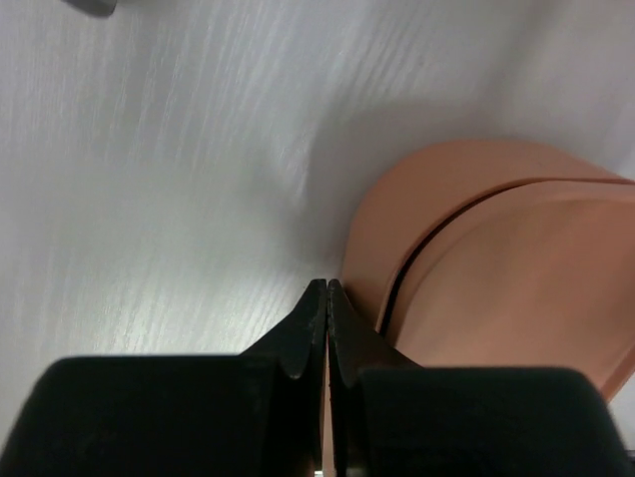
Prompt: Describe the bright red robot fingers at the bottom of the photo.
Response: They're black, not red.

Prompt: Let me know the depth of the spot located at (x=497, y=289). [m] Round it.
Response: The estimated depth of the spot located at (x=497, y=289) from the camera is 0.13m.

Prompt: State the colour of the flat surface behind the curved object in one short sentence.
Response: The surface is light grey.

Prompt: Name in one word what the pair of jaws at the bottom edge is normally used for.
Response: Gripping

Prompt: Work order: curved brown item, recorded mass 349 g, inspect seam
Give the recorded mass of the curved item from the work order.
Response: 349 g

